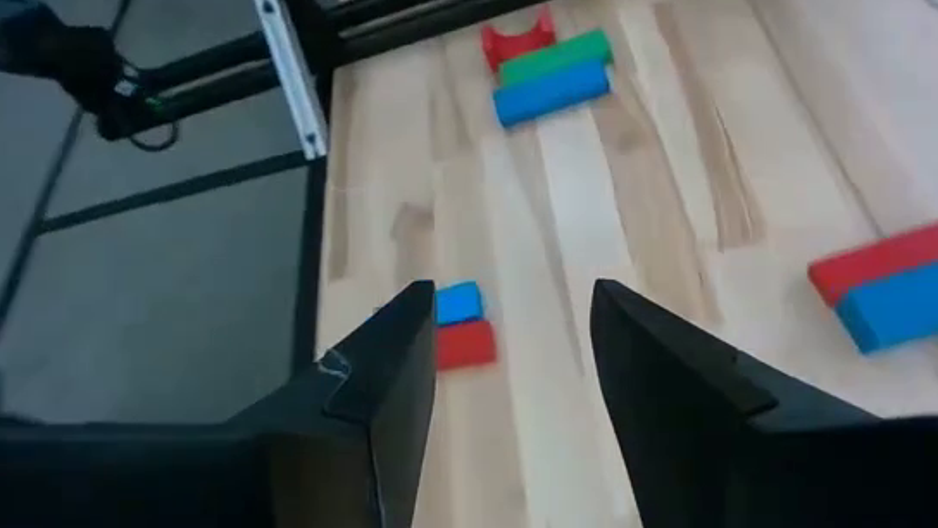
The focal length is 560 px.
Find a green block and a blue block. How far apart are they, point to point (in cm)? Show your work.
Green block: pixel (588, 45), depth ~ 45.4 cm
Blue block: pixel (914, 304), depth ~ 27.9 cm
Offset in the image plane ~ 22.3 cm
Depth offset = 45.4 - 27.9 = 17.5 cm
Total distance = sqrt(offset in the image plane**2 + depth offset**2) = sqrt(22.3**2 + 17.5**2) = 28.3 cm
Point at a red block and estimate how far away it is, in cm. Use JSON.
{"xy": [933, 242], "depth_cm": 30.3}
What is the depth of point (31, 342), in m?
1.686
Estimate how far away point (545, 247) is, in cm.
39.1
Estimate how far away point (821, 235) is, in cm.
33.8
